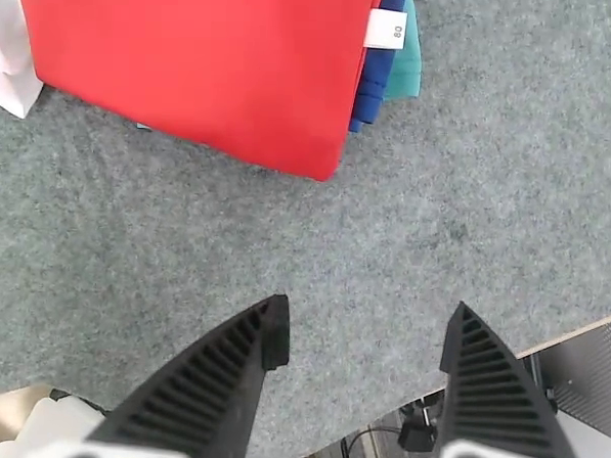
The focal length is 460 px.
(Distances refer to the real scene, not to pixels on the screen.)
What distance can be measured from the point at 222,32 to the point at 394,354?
221 mm

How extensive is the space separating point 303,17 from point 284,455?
0.244 meters

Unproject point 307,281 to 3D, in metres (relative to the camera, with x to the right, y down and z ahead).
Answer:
(0.001, 0.032, 0.283)

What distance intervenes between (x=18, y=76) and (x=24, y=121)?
0.022 metres

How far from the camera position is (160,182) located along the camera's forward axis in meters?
0.255

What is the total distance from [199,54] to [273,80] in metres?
0.032

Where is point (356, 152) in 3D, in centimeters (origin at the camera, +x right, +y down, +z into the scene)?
(3.1, -4.7, 28.2)

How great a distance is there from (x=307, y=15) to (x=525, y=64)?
0.623ft

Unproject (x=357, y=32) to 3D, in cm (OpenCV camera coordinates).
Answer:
(2.2, -8.1, 19.1)

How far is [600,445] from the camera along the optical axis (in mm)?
895

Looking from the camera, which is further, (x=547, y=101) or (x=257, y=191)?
(x=547, y=101)

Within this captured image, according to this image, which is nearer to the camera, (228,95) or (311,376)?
(228,95)

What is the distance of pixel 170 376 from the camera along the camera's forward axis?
0.313 ft

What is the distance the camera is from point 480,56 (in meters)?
0.295

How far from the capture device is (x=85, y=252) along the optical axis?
0.251m

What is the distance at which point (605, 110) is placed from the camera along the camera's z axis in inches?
12.75

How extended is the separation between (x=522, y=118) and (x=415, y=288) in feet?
0.445

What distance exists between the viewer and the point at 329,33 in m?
0.188

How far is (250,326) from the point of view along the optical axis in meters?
0.116

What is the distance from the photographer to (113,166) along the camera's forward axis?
0.249 metres

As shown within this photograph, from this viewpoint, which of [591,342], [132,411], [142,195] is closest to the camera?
[132,411]

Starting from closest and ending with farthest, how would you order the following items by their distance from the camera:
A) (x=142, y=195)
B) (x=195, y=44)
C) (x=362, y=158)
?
(x=195, y=44), (x=142, y=195), (x=362, y=158)

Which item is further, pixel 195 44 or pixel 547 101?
pixel 547 101
